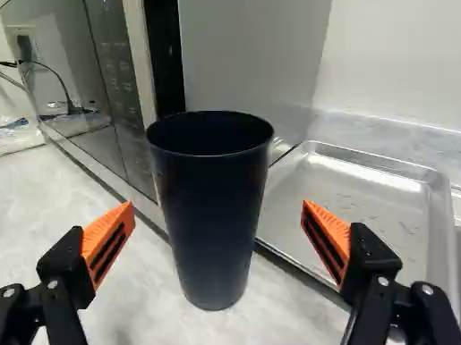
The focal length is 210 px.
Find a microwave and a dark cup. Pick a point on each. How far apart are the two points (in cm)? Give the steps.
Microwave: at (152, 29), depth ≈ 14.5 cm
Dark cup: at (204, 177), depth ≈ 11.7 cm
Gap in the image plane ≈ 10.5 cm
Depth gap = 14.5 - 11.7 = 2.8 cm
Total distance = sqrt(gap in the image plane^2 + depth gap^2) = sqrt(10.5^2 + 2.8^2) = 10.9 cm
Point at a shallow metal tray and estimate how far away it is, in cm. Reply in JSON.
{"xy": [399, 198], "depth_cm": 33.3}
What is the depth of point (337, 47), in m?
0.421
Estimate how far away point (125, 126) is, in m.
0.217
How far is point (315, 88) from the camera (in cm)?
46.3
